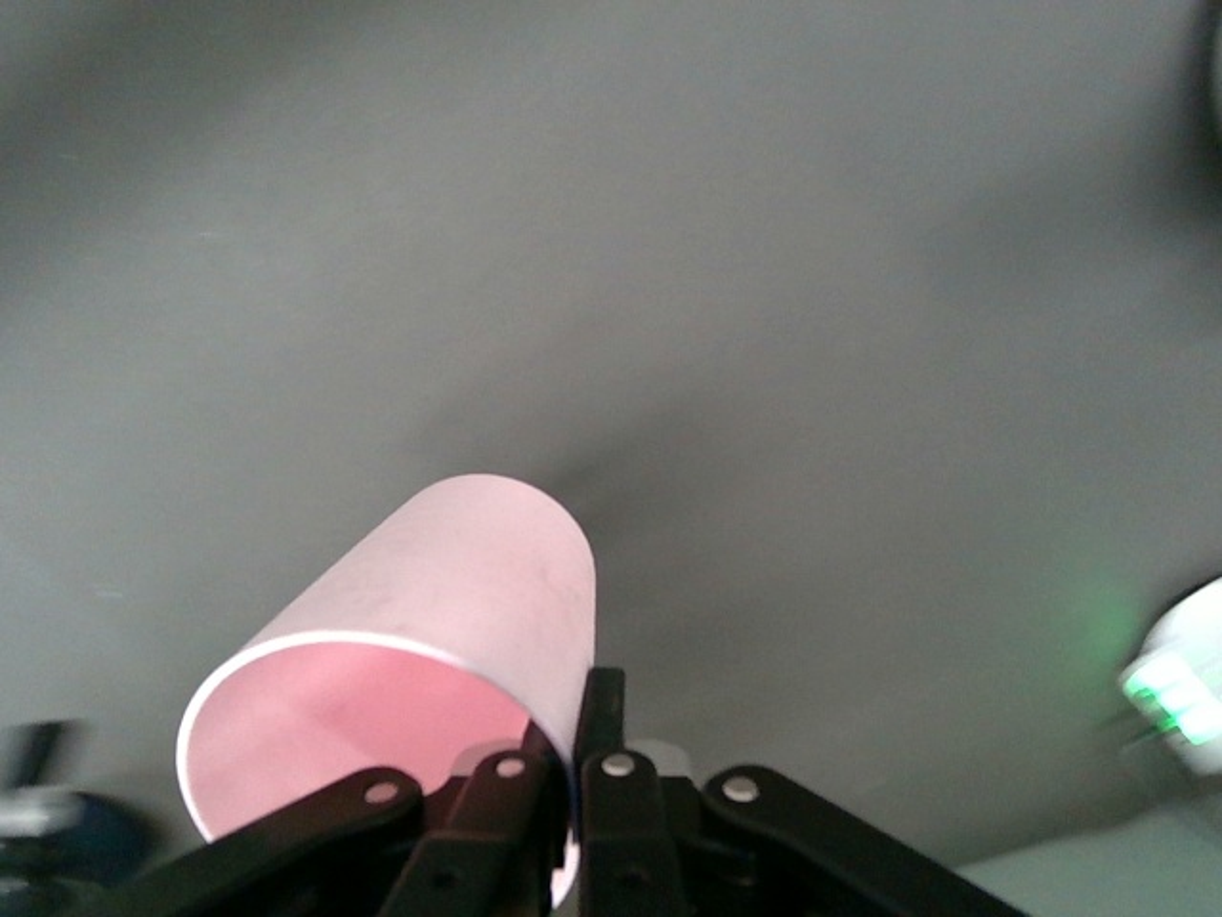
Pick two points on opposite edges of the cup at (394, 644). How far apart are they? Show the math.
Real size ~ 9.3 cm
Edge pixels: (203, 684), (594, 603)
Apparent size = sqrt((594 - 203)**2 + (684 - 603)**2) = 399 px
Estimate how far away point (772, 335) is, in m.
0.561
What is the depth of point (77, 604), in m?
0.719
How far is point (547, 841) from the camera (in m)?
0.120
